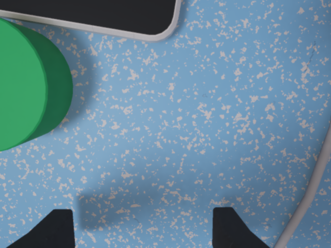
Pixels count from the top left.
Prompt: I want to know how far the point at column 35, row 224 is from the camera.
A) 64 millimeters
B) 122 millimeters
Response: B

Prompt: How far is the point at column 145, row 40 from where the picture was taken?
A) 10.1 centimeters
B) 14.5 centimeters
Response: A

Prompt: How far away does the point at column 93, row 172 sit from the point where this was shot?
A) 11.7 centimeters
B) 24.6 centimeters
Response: A

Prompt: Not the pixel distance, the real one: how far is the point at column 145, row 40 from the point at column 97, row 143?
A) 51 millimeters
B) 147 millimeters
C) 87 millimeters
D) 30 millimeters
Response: A

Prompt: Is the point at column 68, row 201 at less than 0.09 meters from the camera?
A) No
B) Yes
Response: A

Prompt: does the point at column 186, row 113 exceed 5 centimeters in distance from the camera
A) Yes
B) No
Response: A

